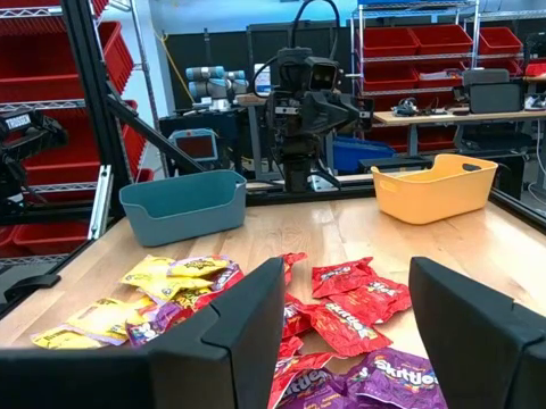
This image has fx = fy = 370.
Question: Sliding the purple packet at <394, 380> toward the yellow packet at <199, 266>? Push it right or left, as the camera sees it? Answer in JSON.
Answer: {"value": "left"}

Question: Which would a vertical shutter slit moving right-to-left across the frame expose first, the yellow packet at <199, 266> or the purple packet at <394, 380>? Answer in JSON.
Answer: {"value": "the purple packet"}

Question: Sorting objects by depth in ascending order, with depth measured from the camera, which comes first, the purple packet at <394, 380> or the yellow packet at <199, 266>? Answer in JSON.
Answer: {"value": "the purple packet"}

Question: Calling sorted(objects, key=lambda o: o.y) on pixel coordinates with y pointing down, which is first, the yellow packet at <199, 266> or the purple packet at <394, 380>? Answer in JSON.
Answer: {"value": "the yellow packet"}

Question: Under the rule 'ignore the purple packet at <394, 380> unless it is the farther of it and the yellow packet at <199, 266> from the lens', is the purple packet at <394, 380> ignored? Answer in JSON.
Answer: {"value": "yes"}

